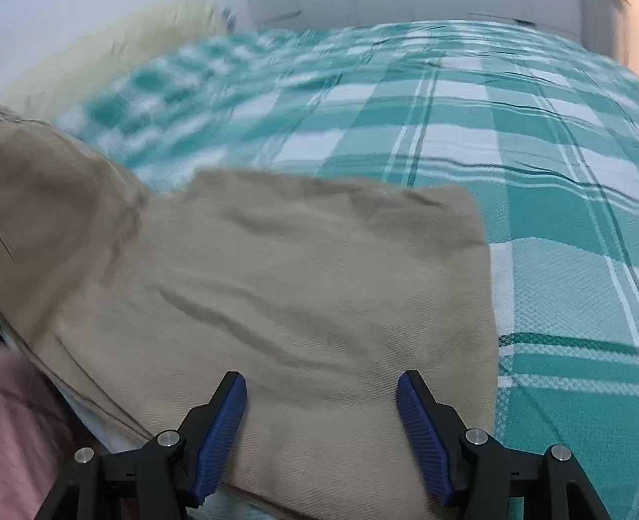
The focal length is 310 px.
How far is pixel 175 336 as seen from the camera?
16.1cm

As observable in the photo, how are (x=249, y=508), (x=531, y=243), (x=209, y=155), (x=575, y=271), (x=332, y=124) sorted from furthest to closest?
(x=209, y=155) > (x=332, y=124) > (x=531, y=243) > (x=575, y=271) > (x=249, y=508)

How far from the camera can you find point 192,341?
0.155 metres

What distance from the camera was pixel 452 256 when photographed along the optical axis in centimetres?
16.0

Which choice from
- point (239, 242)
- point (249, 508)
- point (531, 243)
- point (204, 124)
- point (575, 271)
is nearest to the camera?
point (249, 508)

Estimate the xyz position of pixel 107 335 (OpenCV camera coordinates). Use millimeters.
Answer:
(-150, 48, 173)

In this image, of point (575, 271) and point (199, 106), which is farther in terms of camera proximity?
point (199, 106)

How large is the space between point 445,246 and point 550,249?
0.075 meters

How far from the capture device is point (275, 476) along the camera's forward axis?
0.101m

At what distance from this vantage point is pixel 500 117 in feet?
0.947

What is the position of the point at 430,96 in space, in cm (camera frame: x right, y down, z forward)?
(14.9, -22.8, 36.0)

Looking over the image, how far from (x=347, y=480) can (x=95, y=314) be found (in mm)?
218

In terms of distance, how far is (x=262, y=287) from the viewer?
172mm

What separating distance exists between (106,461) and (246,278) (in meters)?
0.132

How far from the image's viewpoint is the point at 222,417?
85 mm

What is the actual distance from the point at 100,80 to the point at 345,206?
1.209m

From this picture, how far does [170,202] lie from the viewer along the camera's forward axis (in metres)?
0.288

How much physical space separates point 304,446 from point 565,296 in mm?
158

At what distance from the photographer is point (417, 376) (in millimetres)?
104

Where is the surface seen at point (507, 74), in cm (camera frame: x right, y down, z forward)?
(32.4, -33.9, 39.0)

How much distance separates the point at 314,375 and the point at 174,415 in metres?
0.073

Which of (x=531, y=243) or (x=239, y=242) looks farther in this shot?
(x=239, y=242)

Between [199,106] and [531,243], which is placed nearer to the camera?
[531,243]
